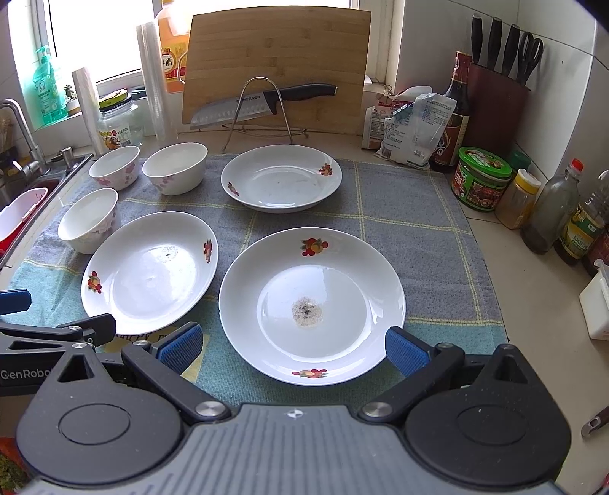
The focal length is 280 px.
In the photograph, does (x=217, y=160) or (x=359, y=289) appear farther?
(x=217, y=160)

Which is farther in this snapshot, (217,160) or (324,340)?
(217,160)

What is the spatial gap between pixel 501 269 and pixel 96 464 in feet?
1.426

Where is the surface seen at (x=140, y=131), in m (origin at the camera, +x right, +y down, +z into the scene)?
(-0.353, -0.294, 0.522)

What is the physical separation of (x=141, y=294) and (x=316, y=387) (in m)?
0.215

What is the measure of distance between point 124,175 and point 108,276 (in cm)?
20.6

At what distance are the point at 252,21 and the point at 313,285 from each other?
47.5 centimetres

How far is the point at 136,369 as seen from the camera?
69mm

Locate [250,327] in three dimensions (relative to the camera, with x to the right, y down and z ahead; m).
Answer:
(-0.043, 0.062, 0.260)

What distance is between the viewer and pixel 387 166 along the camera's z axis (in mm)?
468

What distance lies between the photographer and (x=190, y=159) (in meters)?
0.430

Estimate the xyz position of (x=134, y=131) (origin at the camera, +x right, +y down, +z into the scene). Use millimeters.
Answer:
(-357, -285, 501)

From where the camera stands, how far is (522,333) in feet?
0.837

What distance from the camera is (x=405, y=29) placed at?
36.5 centimetres

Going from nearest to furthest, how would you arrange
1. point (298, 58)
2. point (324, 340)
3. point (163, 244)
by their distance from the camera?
point (324, 340), point (163, 244), point (298, 58)

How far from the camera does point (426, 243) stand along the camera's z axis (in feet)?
1.139

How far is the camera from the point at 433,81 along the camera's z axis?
1.406 ft

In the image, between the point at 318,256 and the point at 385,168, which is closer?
the point at 318,256

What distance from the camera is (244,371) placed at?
24.0 cm

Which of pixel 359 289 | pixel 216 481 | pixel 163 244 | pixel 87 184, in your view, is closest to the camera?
pixel 216 481

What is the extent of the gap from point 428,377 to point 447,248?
32.6 cm

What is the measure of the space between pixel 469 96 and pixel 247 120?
0.413m

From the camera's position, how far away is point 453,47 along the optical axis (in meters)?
0.366
